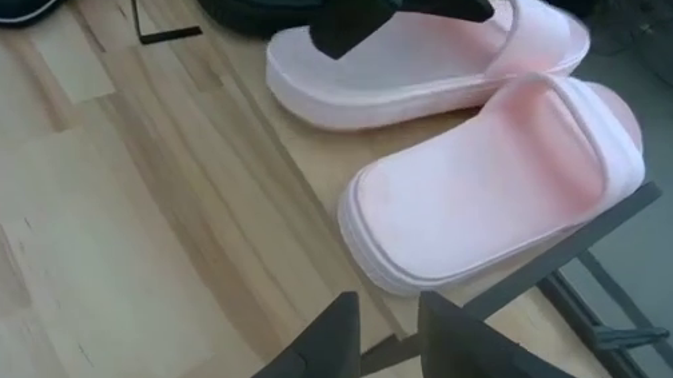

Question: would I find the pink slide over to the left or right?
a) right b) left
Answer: a

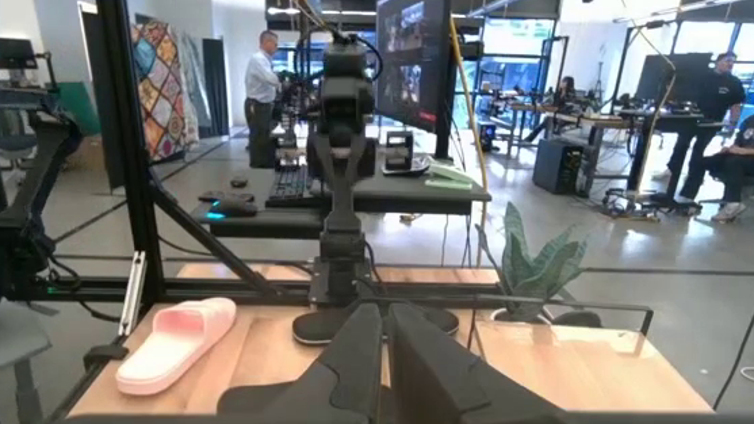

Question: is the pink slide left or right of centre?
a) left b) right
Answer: a

